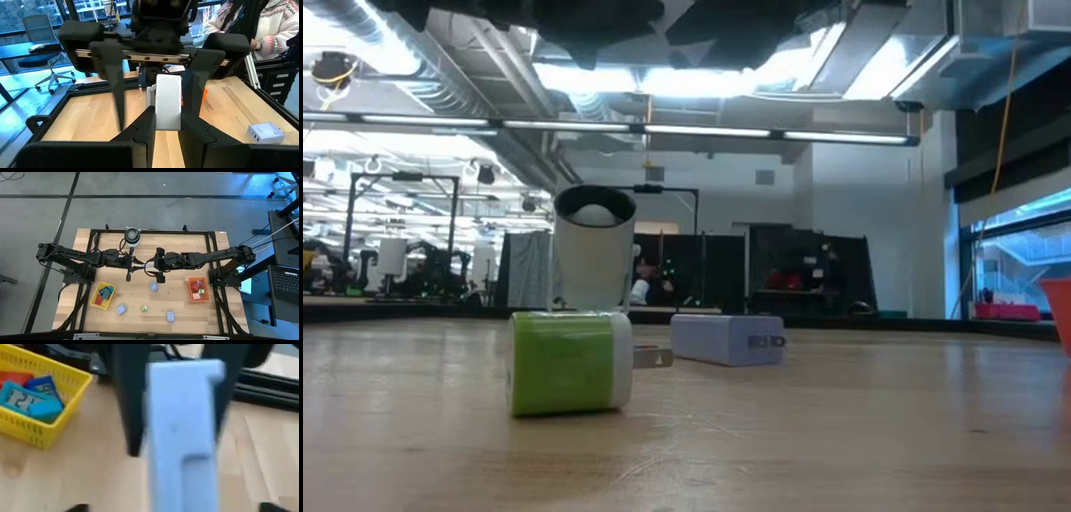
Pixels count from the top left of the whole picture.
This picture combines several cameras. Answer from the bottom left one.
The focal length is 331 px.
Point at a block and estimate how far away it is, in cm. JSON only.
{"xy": [184, 464], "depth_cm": 7.4}
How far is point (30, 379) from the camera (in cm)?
44.1
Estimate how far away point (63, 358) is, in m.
0.50
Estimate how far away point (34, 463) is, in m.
0.40
